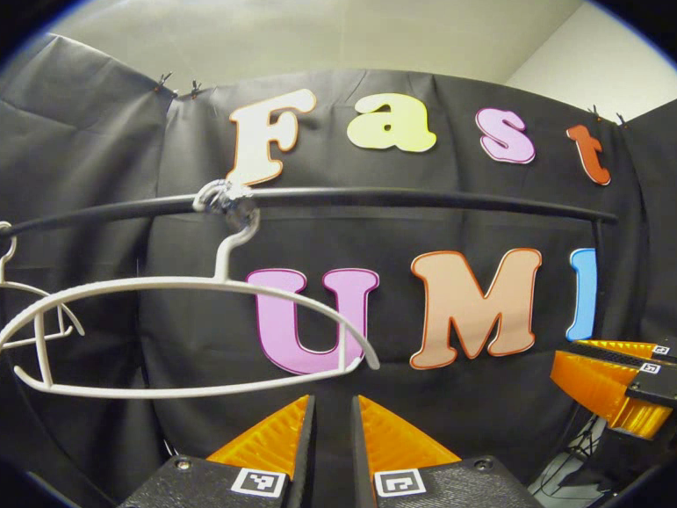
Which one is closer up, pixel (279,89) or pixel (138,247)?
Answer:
pixel (138,247)
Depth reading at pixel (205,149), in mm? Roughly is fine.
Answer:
734
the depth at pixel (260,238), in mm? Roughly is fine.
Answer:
644
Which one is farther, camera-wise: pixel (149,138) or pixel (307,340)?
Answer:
pixel (149,138)
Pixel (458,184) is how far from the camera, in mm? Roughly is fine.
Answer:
617
